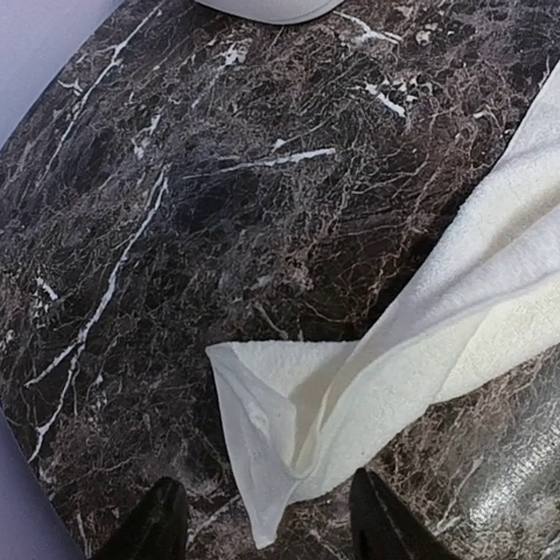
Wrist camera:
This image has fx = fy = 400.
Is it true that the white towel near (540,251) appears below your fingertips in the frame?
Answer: no
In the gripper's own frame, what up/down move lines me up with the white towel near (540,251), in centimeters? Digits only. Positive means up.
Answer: 3.3
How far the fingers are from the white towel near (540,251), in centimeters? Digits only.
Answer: 17.0
